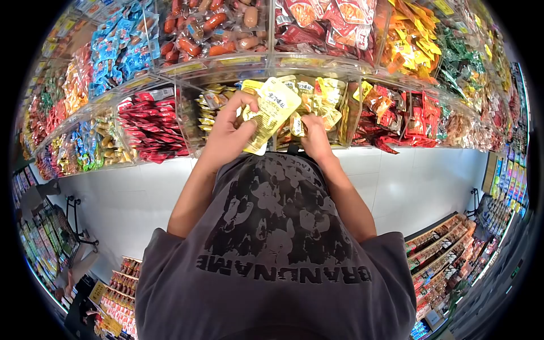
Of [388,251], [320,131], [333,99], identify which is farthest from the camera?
[333,99]

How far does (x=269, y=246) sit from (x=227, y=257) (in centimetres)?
5.8

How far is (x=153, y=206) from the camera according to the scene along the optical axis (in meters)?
1.51

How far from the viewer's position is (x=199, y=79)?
16.20 inches

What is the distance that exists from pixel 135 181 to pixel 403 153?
3.00 metres

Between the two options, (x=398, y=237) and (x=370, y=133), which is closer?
(x=398, y=237)

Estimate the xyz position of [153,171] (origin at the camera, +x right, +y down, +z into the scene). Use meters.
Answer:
(-1.171, 0.009, 1.371)

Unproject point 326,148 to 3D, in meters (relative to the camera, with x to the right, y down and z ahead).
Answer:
(0.130, -0.056, 0.430)

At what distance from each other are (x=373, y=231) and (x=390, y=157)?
65.28 inches

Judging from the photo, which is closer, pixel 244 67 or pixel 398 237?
pixel 398 237

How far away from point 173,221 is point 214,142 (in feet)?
0.61

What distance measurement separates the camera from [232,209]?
26.8cm

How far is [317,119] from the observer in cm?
44.7

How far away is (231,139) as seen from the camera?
0.25 m

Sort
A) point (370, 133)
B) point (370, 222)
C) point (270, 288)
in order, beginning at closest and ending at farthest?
point (270, 288) → point (370, 222) → point (370, 133)

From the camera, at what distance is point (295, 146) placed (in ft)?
1.59

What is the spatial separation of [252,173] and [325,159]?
19.1 cm

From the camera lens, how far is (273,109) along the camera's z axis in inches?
10.58

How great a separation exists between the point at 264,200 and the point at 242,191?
0.04 m

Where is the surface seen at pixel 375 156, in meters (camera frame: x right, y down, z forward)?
(1.058, -0.151, 1.607)

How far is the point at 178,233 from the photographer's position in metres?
0.30

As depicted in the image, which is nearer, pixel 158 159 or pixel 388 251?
pixel 388 251

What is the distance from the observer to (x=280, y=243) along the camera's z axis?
220mm
